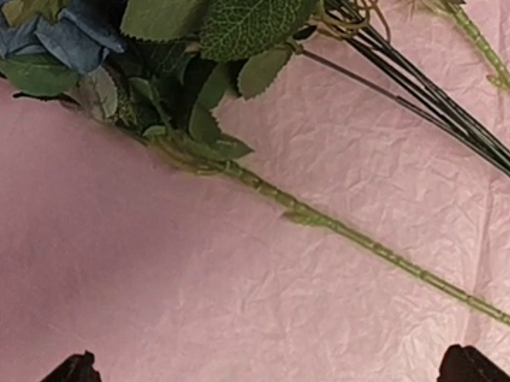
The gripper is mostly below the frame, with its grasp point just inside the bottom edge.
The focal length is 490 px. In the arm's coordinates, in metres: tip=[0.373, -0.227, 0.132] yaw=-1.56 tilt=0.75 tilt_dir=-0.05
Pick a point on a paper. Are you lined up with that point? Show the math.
Paper: at (248, 334)
Where the gripper would land if lowered straight down: (258, 331)
Gap right in the picture ≈ -0.004 m
Gap up in the picture ≈ -0.002 m
Picture right, in the arm's axes = (cos(yaw), sin(yaw)) = (cos(-1.56), sin(-1.56)) = (0.011, -1.000)
Picture up, in the arm's axes = (-sin(yaw), cos(yaw)) = (1.000, 0.011)
Move = gap right × picture right + gap up × picture up = -0.004 × (0.011, -1.000) + (-0.002) × (1.000, 0.011) = (-0.002, 0.004) m
Goal = tip + move = (0.373, -0.227) + (-0.002, 0.004) = (0.371, -0.223) m
Distance to move = √((-0.002)² + 0.004²) = 0.004 m
Lined up (within 0.02 m)? 0.004 < 0.02, so yes
